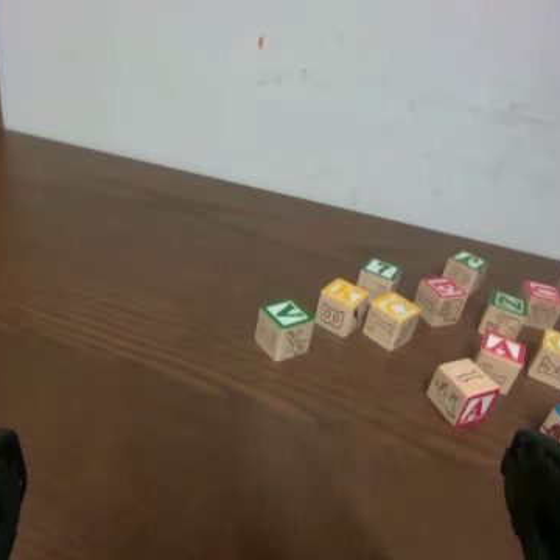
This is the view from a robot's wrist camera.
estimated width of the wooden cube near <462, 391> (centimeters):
5
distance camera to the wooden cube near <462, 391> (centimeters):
32
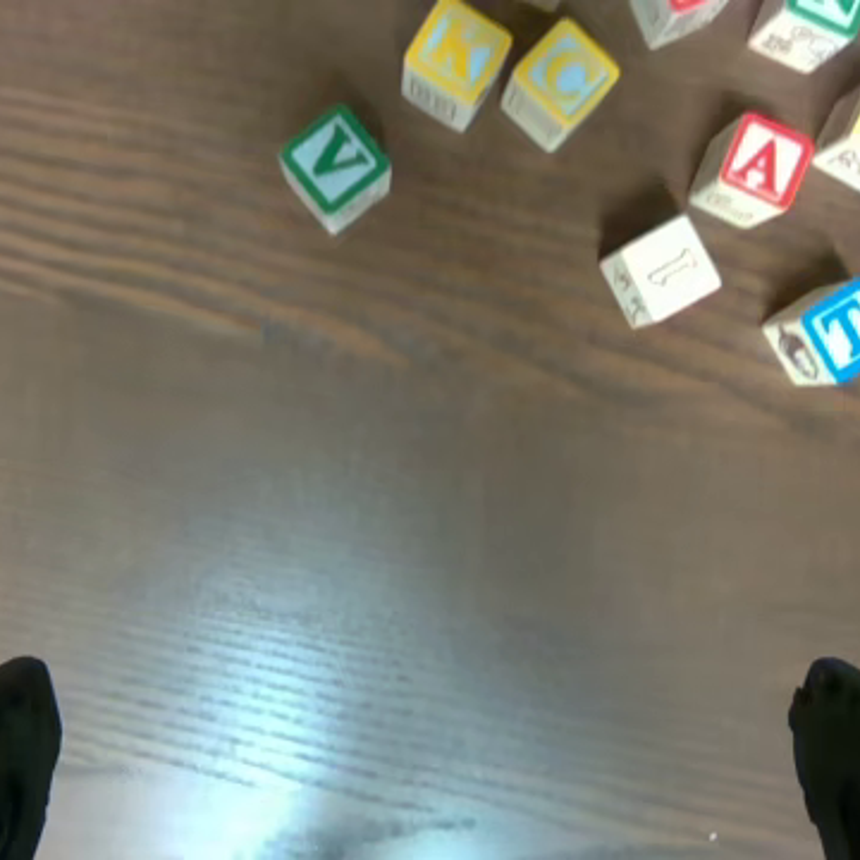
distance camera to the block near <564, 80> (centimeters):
28
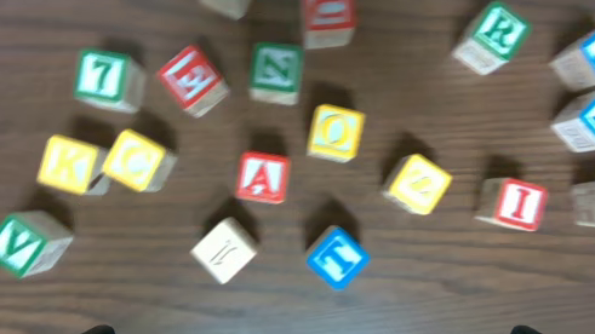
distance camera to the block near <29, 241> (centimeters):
24
